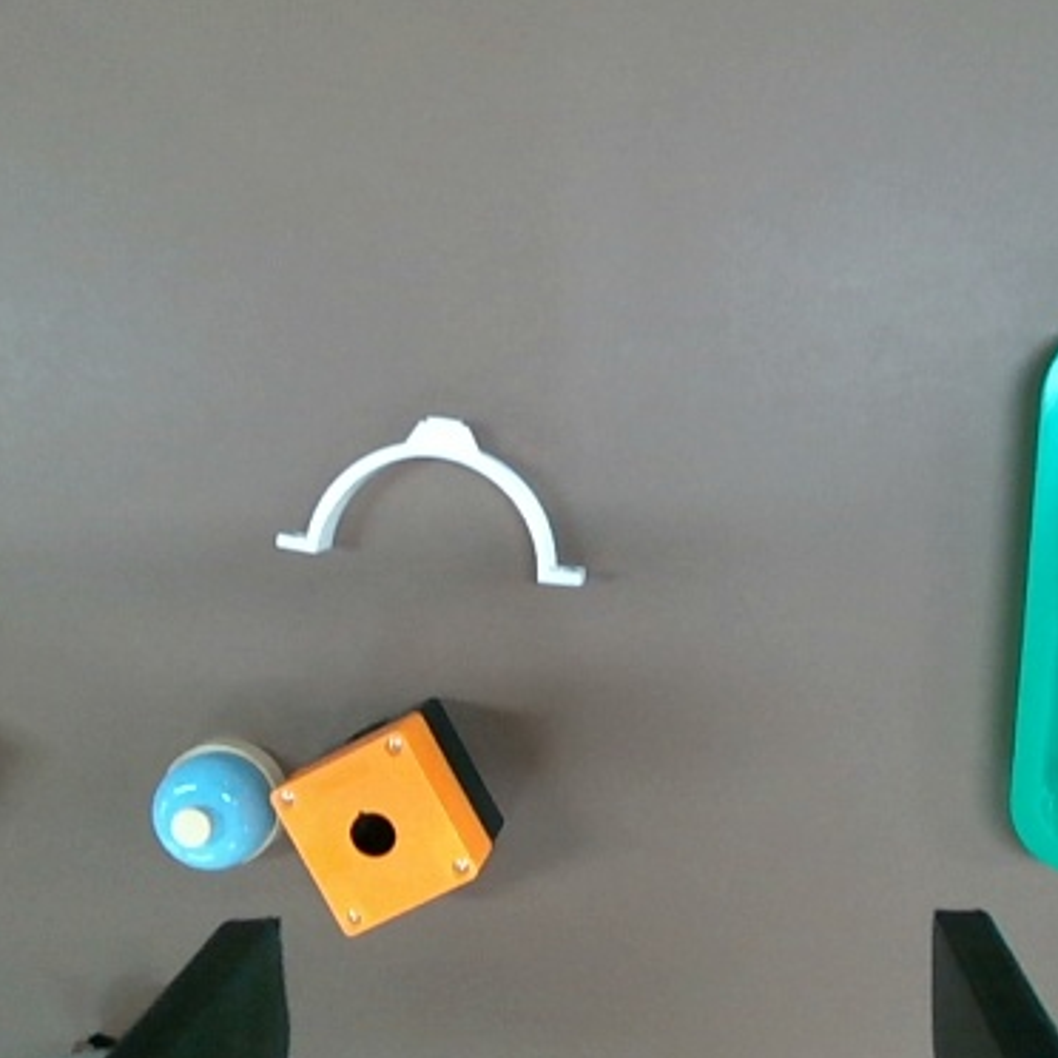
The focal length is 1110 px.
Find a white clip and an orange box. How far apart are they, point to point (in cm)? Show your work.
White clip: pixel (442, 436), depth ~ 53.4 cm
Orange box: pixel (393, 820), depth ~ 50.3 cm
Offset in the image plane ~ 17.9 cm
Depth offset = 53.4 - 50.3 = 3.1 cm
Straight-line distance = sqrt(offset in the image plane**2 + depth offset**2) = sqrt(17.9**2 + 3.1**2) = 18.2 cm
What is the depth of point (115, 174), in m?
0.54
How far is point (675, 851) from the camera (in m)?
0.56
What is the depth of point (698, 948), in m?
0.57
